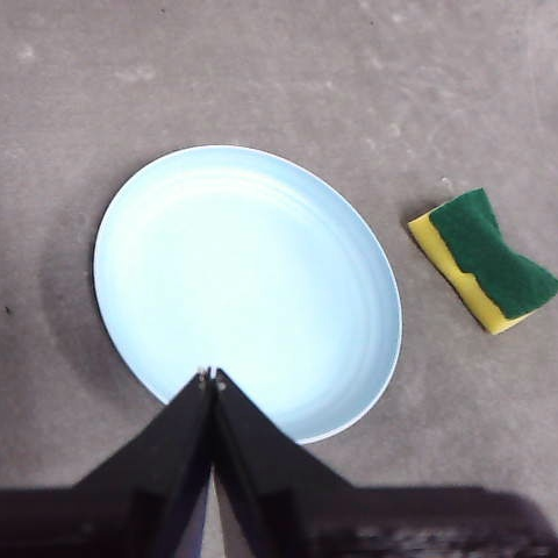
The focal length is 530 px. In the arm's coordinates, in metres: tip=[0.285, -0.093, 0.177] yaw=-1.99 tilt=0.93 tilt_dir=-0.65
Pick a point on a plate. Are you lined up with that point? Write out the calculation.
Plate: at (237, 266)
Going straight down, the gripper lands at: (117, 493)
Offset right in the picture: about 0.065 m
Offset up in the picture: about 0.139 m
Picture right, in the arm's axes = (cos(yaw), sin(yaw)) = (cos(-1.99), sin(-1.99)) = (-0.407, -0.913)
Picture up, in the arm's axes = (-sin(yaw), cos(yaw)) = (0.913, -0.407)
Move = offset right * picture right + offset up * picture up = 0.065 * (-0.407, -0.913) + 0.139 * (0.913, -0.407) = (0.100, -0.116) m
New position = tip + move = (0.285, -0.093) + (0.100, -0.116) = (0.385, -0.209) m
Distance to move = sqrt(0.100^2 + (-0.116)^2) = 0.153 m
Lined up (within 0.02 m)? 0.153 >= 0.02, so no
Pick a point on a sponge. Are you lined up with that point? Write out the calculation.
Sponge: at (500, 285)
Going straight down, the gripper lands at: (117, 493)
Offset right in the picture: about 0.262 m
Offset up in the picture: about 0.150 m
Picture right, in the arm's axes = (cos(yaw), sin(yaw)) = (cos(-1.99), sin(-1.99)) = (-0.407, -0.913)
Picture up, in the arm's axes = (-sin(yaw), cos(yaw)) = (0.913, -0.407)
Move = offset right * picture right + offset up * picture up = 0.262 * (-0.407, -0.913) + 0.150 * (0.913, -0.407) = (0.030, -0.300) m
New position = tip + move = (0.285, -0.093) + (0.030, -0.300) = (0.315, -0.393) m
Distance to move = sqrt(0.030^2 + (-0.300)^2) = 0.301 m
Lined up (within 0.02 m)? 0.301 >= 0.02, so no
